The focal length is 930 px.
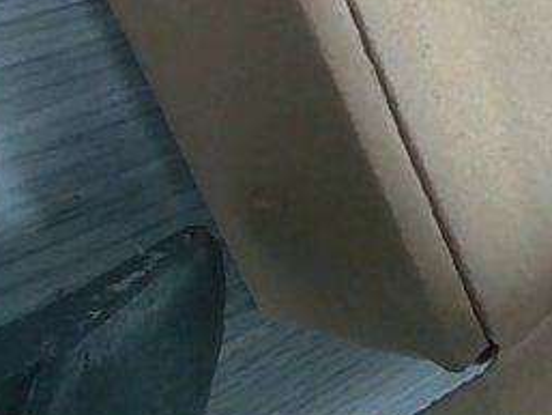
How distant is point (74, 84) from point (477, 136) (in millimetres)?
73

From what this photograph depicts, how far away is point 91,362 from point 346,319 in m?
0.05

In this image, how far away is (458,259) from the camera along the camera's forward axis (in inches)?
4.76

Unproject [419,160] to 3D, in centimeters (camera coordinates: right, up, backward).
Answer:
(1.8, 0.6, -11.7)

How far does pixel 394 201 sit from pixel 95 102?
6.6cm

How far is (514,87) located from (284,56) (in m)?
0.03

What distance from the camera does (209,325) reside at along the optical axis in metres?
0.15

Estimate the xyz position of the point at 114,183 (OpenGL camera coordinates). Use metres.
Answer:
(-0.026, 0.004, -0.166)

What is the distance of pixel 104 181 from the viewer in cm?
16.5

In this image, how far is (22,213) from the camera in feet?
0.52

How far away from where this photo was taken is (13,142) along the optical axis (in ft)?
0.52

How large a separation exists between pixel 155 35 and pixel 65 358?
0.214 ft

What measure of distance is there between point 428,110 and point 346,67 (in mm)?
12

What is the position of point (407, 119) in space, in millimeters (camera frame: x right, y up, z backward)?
(17, 11, -116)

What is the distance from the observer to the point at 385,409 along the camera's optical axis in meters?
0.19

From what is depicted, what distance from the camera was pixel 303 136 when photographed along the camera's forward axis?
127 millimetres

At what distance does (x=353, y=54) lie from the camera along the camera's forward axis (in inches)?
4.45

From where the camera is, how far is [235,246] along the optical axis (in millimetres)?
164
